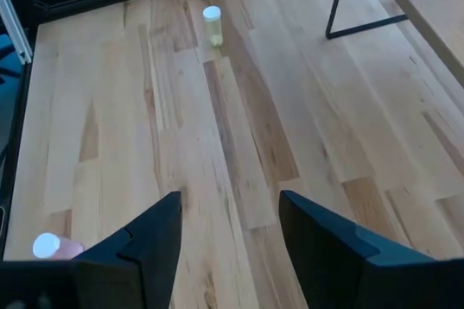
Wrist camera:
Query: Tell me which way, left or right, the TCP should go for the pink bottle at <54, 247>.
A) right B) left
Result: B) left
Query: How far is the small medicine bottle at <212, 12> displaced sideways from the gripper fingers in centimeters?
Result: Left 0.7 cm.
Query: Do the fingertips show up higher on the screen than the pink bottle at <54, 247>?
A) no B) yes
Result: B) yes
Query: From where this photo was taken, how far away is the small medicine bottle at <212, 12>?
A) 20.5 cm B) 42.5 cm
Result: B) 42.5 cm
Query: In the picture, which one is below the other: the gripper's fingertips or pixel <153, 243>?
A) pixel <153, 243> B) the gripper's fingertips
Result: A) pixel <153, 243>
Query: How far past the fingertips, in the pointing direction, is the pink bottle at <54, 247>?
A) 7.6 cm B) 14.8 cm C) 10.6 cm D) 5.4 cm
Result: B) 14.8 cm
